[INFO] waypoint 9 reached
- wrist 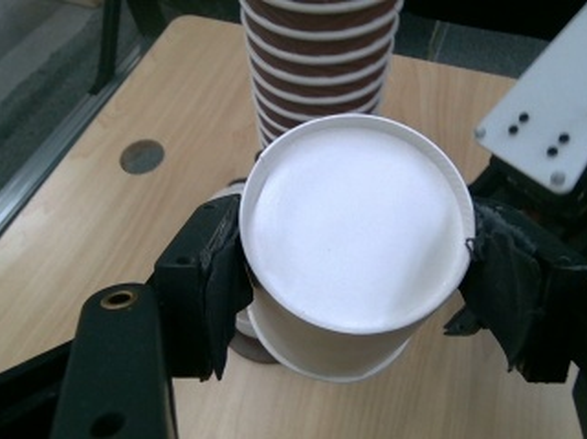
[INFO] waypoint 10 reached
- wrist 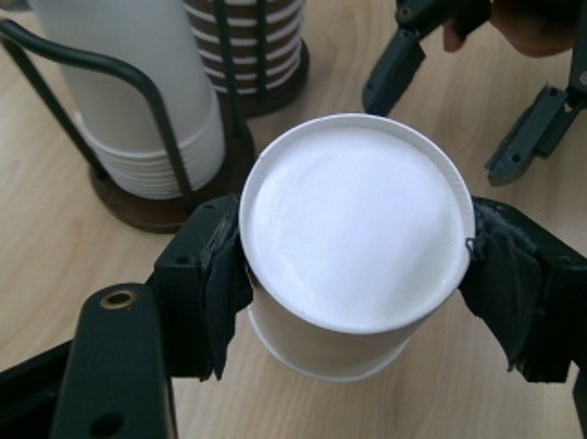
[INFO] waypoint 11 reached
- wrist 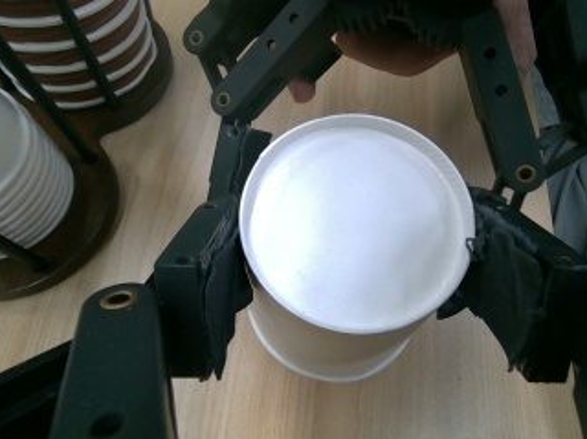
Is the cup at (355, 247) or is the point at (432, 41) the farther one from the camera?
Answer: The point at (432, 41) is deeper.
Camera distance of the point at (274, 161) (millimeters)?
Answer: Maybe 91 mm.
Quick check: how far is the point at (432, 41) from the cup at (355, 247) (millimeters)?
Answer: 72 mm or so.
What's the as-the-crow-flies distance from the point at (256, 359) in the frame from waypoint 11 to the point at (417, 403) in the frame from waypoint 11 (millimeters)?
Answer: It's about 84 mm.
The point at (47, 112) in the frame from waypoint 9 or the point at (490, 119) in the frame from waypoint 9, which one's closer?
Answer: That's the point at (490, 119) in the frame from waypoint 9.
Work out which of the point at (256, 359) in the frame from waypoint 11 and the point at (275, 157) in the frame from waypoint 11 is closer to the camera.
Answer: The closer one is the point at (275, 157) in the frame from waypoint 11.
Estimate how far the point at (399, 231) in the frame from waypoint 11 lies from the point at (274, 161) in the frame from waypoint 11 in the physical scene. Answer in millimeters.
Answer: approx 32 mm
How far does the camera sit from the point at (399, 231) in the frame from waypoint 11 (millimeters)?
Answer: I'd estimate 85 mm.
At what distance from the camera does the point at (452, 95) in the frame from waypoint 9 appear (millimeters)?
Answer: Estimated at 475 mm.
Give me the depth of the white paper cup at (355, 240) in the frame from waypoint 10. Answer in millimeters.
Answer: Around 87 mm.
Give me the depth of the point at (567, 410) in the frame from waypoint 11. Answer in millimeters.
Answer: About 198 mm.
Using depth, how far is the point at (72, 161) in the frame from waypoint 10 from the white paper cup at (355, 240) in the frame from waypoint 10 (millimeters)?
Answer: It's about 253 mm.
